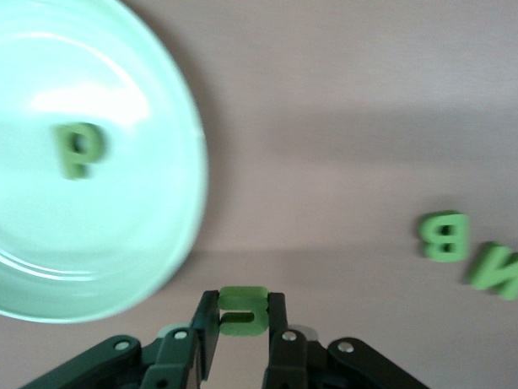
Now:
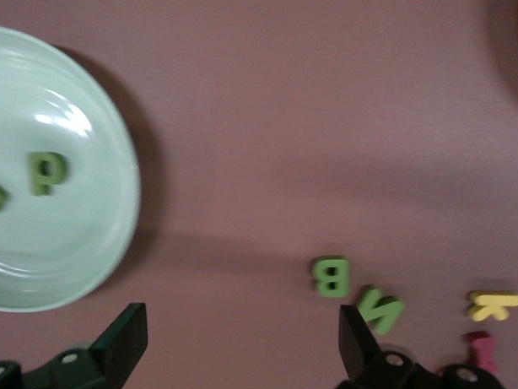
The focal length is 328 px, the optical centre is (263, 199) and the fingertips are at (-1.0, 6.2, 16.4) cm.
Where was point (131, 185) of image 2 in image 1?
[194, 157]
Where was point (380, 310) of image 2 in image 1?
[507, 272]
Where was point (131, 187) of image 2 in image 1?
[194, 159]
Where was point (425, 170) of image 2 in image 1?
out of view
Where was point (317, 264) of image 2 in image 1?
[426, 222]
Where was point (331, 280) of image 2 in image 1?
[446, 241]
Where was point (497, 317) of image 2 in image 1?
out of view
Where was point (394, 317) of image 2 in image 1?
out of view
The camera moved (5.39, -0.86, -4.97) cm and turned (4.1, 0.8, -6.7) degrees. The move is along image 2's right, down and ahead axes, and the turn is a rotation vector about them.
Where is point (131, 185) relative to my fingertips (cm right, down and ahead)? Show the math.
Match in image 1: (194, 157)
Lens distortion: small
With the camera's turn undone = (194, 157) rotated by (-4.1, -0.8, 6.7) degrees = (194, 173)
Parallax in x = 194 − 131 = 63 px
Pixels from centre = 194 − 263 = -69 px
Depth = (focal length × move right − pixels from centre × move ahead) / parallax = (328 × 5.39 − (-69) × (-4.97)) / 63 = (1767.92 − 342.93) / 63 = 1424.99 / 63 = 22.6 cm
Right of the camera = (x − centre x) × depth / focal length = (131 − 263) × 22.6 / 328 = -9.1 cm
Down from the camera = (y − centre y) × depth / focal length = (185 − 199) × 22.6 / 328 = -1.0 cm
From the fingertips = (right, down, depth) − fingertips = (-9.1, -1.0, 22.6) − (-1.0, 6.2, 16.4) = (-8.1, -7.2, 6.2) cm
Between the fingers? no
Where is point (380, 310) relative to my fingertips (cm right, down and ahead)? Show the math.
Match in image 1: (507, 272)
Lens distortion: small
With the camera's turn undone = (507, 272) rotated by (-4.1, -0.8, 6.7) degrees = (494, 324)
Parallax in x = 494 − 380 = 114 px
Pixels from centre = 494 − 263 = 231 px
Depth = (focal length × move right − pixels from centre × move ahead) / parallax = (328 × 5.39 − 231 × (-4.97)) / 114 = (1767.92 − (-1148.07)) / 114 = 2915.99 / 114 = 25.6 cm
Right of the camera ≈ 9.2 cm
Down from the camera ≈ 8.8 cm
From the fingertips = (right, down, depth) − fingertips = (9.2, 8.8, 25.6) − (-1.0, 6.2, 16.4) = (10.2, 2.6, 9.2) cm
Between the fingers? no
